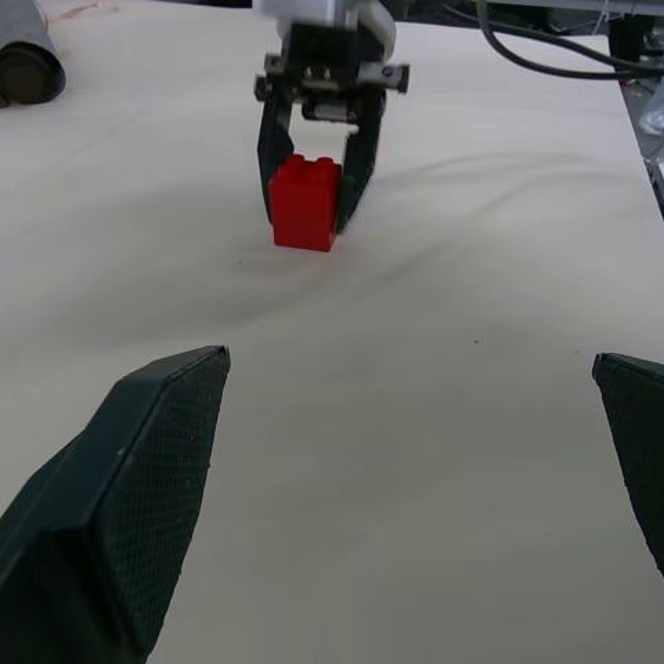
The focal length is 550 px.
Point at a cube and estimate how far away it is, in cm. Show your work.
Pixel: (307, 206)
Endpoints: (298, 247), (307, 160)
Size in pixels = √((307 − 298)² + (247 − 160)²) = 87 px
Actual size ≈ 4.6 cm
Depth = focal length × actual size / size in pixels = 550 × 4.6 / 87 = 29.1 cm
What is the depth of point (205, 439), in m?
0.086
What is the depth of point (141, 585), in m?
0.064
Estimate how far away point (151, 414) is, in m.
0.069
